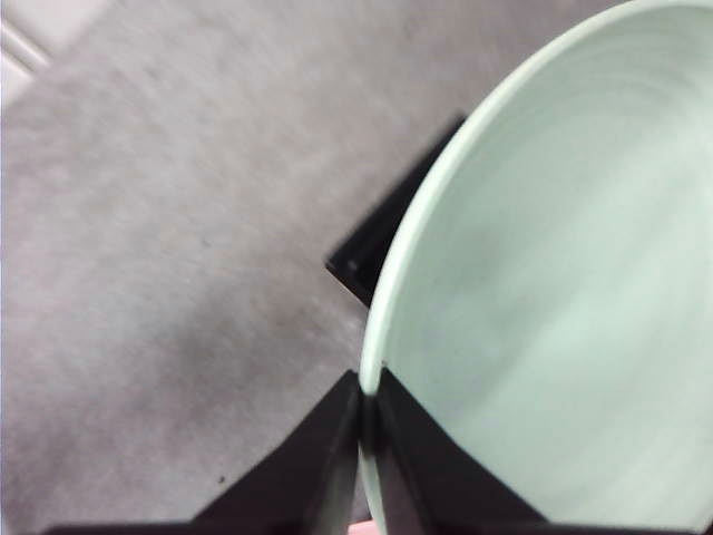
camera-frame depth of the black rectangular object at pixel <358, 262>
27.9 centimeters
